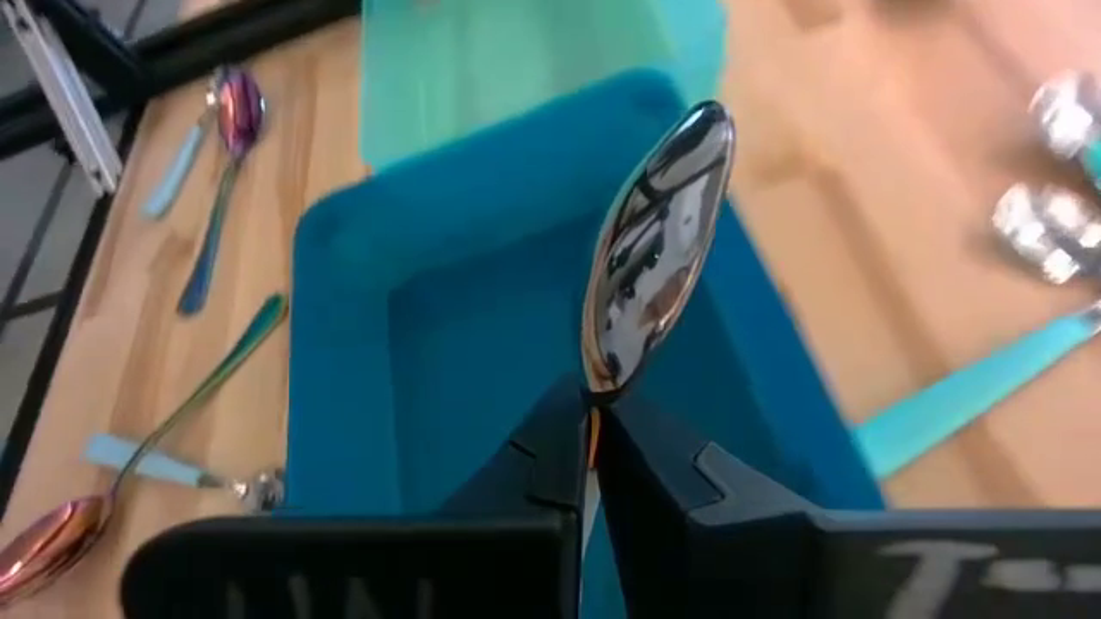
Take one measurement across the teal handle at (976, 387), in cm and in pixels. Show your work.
True size ~ 1.6 cm
Endpoints: (965, 367), (988, 407)
Size in pixels = sqrt((988 - 965)**2 + (407 - 367)**2) = 46 px
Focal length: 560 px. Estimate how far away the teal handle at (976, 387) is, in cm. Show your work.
Distance from the camera = focal length * true size / size in pixels = 560 * 1.6 / 46 = 19.5 cm
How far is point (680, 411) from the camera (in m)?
0.237
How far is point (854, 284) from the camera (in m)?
0.242
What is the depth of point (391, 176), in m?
0.261
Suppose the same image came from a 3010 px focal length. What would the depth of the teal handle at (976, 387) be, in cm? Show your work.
Distance from the camera = focal length * true size / size in pixels = 3010 * 1.6 / 46 = 104.7 cm
